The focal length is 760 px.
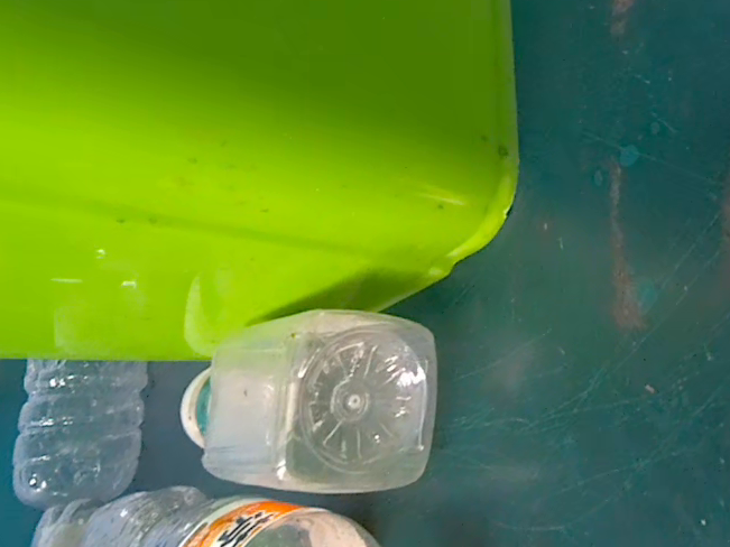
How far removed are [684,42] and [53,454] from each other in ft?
1.399

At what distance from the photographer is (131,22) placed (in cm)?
22.4

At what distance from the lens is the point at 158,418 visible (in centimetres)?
55.8

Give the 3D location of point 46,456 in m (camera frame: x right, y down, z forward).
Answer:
(-0.162, 0.093, 0.525)

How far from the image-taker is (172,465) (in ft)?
1.722

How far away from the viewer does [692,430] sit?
20.8cm

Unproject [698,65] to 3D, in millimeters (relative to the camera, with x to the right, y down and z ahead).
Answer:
(105, -63, 223)

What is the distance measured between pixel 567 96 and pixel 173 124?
5.20 inches

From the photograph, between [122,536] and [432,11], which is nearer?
[432,11]

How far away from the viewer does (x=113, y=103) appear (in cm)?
22.6

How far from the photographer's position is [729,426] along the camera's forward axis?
0.644 ft

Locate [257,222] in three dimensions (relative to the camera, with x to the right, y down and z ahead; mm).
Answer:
(-30, -17, 271)

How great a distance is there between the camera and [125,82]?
225mm

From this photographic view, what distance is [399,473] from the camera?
0.295 m

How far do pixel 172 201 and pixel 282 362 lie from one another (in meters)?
0.068

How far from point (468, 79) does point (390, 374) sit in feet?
0.352

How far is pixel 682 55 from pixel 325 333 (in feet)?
0.504

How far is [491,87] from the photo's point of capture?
0.297m

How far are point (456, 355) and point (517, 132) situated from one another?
8.7 cm
